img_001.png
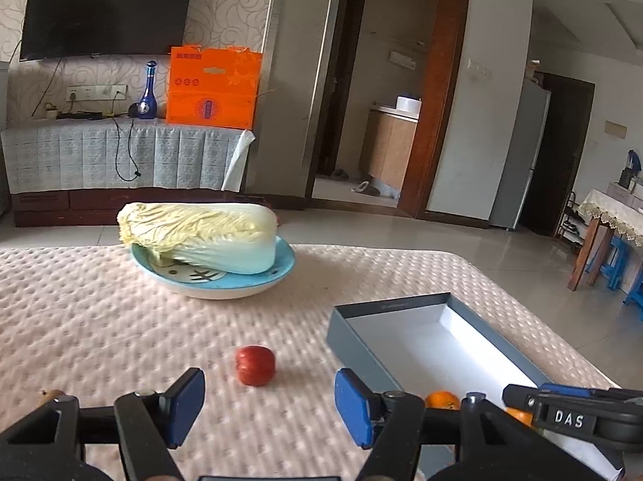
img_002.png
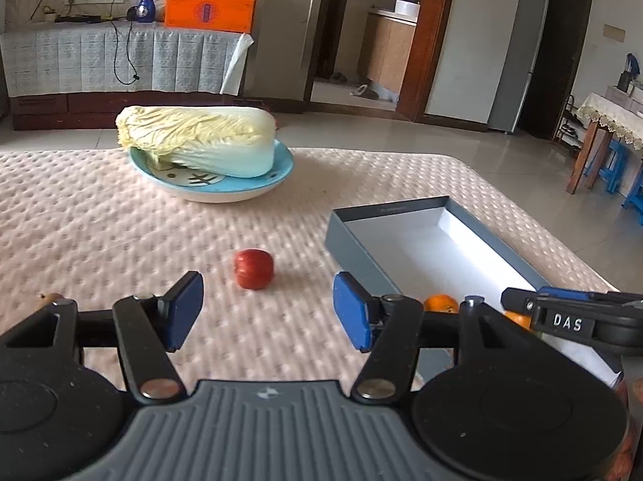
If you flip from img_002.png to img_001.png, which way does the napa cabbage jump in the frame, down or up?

down

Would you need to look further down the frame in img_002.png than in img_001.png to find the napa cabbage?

no

